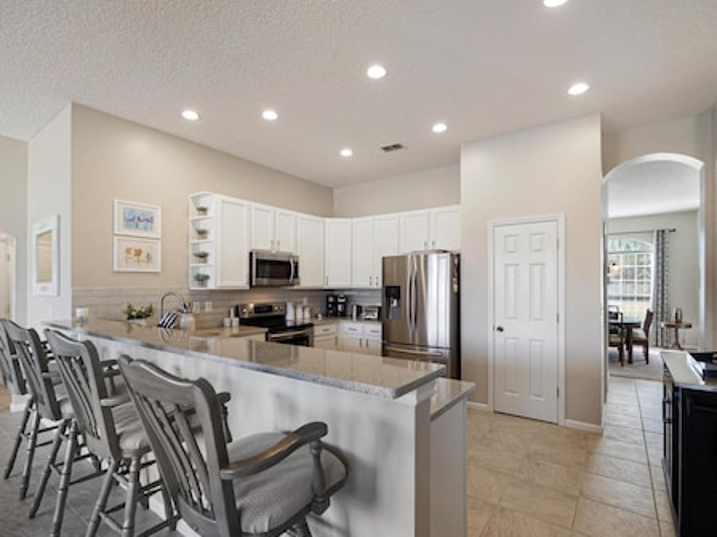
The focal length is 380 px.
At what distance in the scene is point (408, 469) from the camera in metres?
1.30

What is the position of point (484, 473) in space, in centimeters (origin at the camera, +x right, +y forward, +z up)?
(92, 280, -151)

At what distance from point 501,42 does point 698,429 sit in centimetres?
249

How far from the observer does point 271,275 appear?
15.7 feet

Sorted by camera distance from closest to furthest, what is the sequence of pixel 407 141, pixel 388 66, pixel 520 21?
pixel 520 21
pixel 388 66
pixel 407 141

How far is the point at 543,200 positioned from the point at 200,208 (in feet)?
12.2

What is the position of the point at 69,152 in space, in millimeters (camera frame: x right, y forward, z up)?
(-2576, 3388, 1034)

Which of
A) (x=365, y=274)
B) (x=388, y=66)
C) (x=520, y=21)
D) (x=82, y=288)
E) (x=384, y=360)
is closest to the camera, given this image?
(x=384, y=360)

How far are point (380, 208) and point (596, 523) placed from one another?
14.9 ft

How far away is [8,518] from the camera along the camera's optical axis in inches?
88.7

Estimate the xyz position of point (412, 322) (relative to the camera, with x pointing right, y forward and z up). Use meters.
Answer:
(0.63, 4.48, -0.63)

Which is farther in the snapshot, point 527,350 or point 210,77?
point 527,350

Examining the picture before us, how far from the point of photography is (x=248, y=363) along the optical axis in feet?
4.74

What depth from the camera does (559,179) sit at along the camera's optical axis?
3793 mm

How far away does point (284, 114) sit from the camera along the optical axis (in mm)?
3645

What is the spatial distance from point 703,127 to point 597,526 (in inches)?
145

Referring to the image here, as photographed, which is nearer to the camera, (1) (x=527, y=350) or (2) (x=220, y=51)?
(2) (x=220, y=51)

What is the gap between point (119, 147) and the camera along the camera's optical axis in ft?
12.1

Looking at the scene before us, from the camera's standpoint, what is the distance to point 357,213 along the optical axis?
20.1ft

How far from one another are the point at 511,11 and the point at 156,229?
3.62 m

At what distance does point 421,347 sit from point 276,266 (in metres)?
2.07

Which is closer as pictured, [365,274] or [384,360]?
[384,360]

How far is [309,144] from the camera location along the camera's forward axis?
4433 mm
